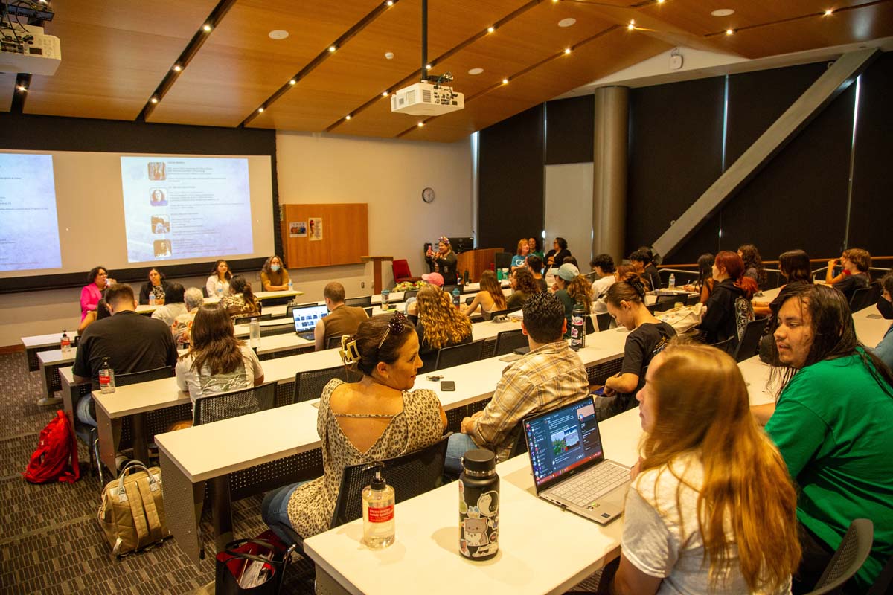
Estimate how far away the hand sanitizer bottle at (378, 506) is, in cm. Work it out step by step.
Edges: (378, 464), (378, 549)
Actual span: about 24.8 cm
Span in the image = 549 - 464 = 85 px
Focal length: about 600 px
Distance = focal length * actual span / span in the image = 600 * 24.8 / 85 = 175.1 cm
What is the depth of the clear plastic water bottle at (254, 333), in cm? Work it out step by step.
Edges: (256, 317), (256, 352)
Actual span: about 28.3 cm
Span in the image = 352 - 317 = 35 px
Distance = focal length * actual span / span in the image = 600 * 28.3 / 35 = 485.1 cm
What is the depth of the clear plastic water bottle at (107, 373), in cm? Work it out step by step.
Edges: (104, 357), (108, 393)
Actual span: about 21.7 cm
Span in the image = sqrt((108 - 104)^2 + (393 - 357)^2) = 36 px
Distance = focal length * actual span / span in the image = 600 * 21.7 / 36 = 361.7 cm
